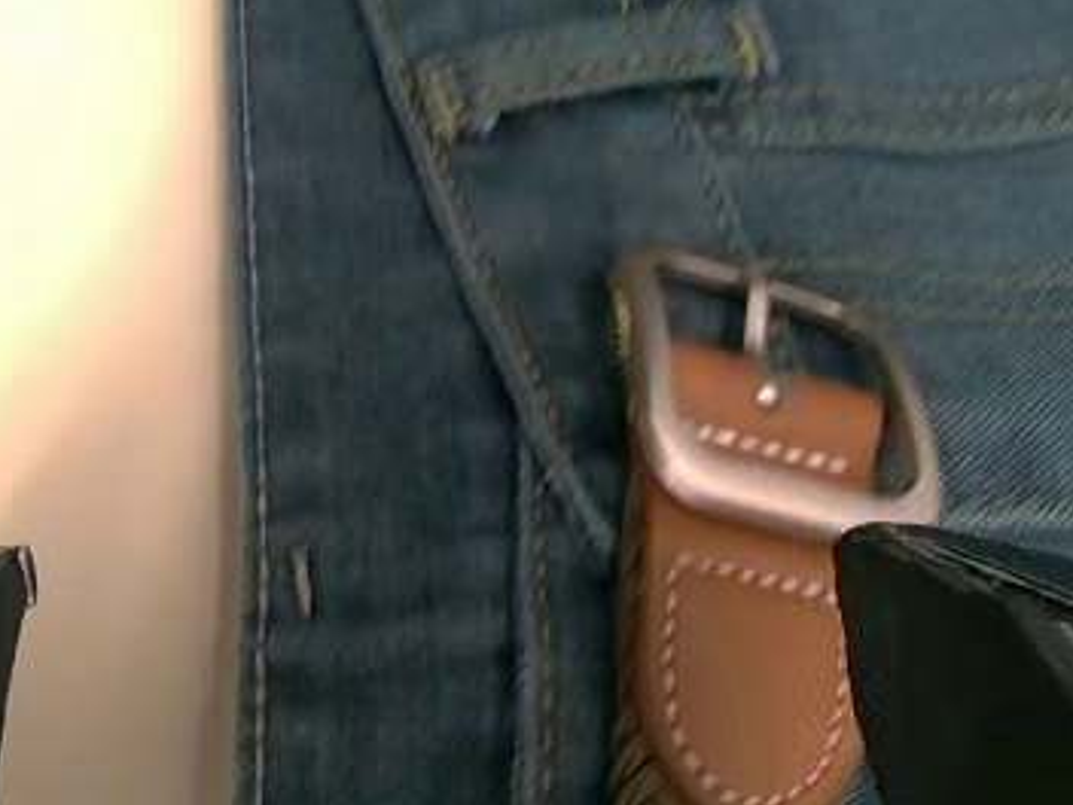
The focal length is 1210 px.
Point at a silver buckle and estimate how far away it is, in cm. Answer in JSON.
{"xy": [717, 486], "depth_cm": 13.4}
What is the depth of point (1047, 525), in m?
0.16
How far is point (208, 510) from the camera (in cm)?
15.0
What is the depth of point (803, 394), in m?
0.14
